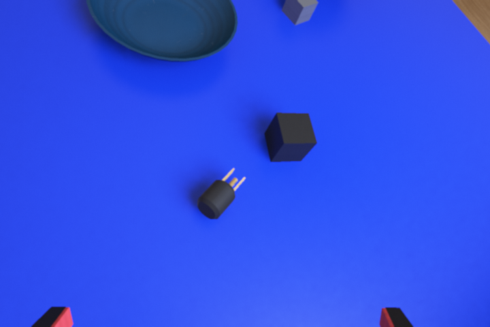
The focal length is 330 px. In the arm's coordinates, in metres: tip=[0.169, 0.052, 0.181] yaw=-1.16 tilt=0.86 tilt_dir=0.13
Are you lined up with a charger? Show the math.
Charger: at (218, 197)
Spot straight below the gripper: below the picture
Error right in the picture ≈ 0.020 m
Error up in the picture ≈ 0.097 m
Picture right, in the arm's axes = (cos(yaw), sin(yaw)) = (cos(-1.16), sin(-1.16)) = (0.399, -0.917)
Picture up, in the arm's axes = (-sin(yaw), cos(yaw)) = (0.917, 0.399)
Move = error right × picture right + error up × picture up = 0.020 × (0.399, -0.917) + 0.097 × (0.917, 0.399) = (0.097, 0.020) m
Goal = tip + move = (0.169, 0.052) + (0.097, 0.020) = (0.266, 0.072) m
Distance to move = √(0.097² + 0.020²) = 0.099 m
Lined up (within 0.02 m)? 0.099 ≥ 0.02, so no
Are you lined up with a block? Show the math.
Block: at (290, 137)
Spot straight below the gripper: below the picture
Error right in the picture ≈ 0.084 m
Error up in the picture ≈ 0.162 m
Picture right, in the arm's axes = (cos(yaw), sin(yaw)) = (cos(-1.16), sin(-1.16)) = (0.399, -0.917)
Picture up, in the arm's axes = (-sin(yaw), cos(yaw)) = (0.917, 0.399)
Move = error right × picture right + error up × picture up = 0.084 × (0.399, -0.917) + 0.162 × (0.917, 0.399) = (0.182, -0.012) m
Goal = tip + move = (0.169, 0.052) + (0.182, -0.012) = (0.351, 0.040) m
Distance to move = √(0.182² + (-0.012)²) = 0.182 m
Lined up (within 0.02 m)? 0.182 ≥ 0.02, so no
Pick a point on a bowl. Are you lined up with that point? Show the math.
Bowl: at (168, 26)
Spot straight below the gripper: below the picture
Error right in the picture ≈ -0.044 m
Error up in the picture ≈ 0.305 m
Picture right, in the arm's axes = (cos(yaw), sin(yaw)) = (cos(-1.16), sin(-1.16)) = (0.399, -0.917)
Picture up, in the arm's axes = (-sin(yaw), cos(yaw)) = (0.917, 0.399)
Move = error right × picture right + error up × picture up = -0.044 × (0.399, -0.917) + 0.305 × (0.917, 0.399) = (0.262, 0.162) m
Goal = tip + move = (0.169, 0.052) + (0.262, 0.162) = (0.431, 0.214) m
Distance to move = √(0.262² + 0.162²) = 0.308 m
Lined up (within 0.02 m)? 0.308 ≥ 0.02, so no
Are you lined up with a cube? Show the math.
Cube: at (299, 10)
Spot straight below the gripper: below the picture
Error right in the picture ≈ 0.111 m
Error up in the picture ≈ 0.374 m
Picture right, in the arm's axes = (cos(yaw), sin(yaw)) = (cos(-1.16), sin(-1.16)) = (0.399, -0.917)
Picture up, in the arm's axes = (-sin(yaw), cos(yaw)) = (0.917, 0.399)
Move = error right × picture right + error up × picture up = 0.111 × (0.399, -0.917) + 0.374 × (0.917, 0.399) = (0.387, 0.047) m
Goal = tip + move = (0.169, 0.052) + (0.387, 0.047) = (0.556, 0.099) m
Distance to move = √(0.387² + 0.047²) = 0.390 m
Lined up (within 0.02 m)? 0.390 ≥ 0.02, so no
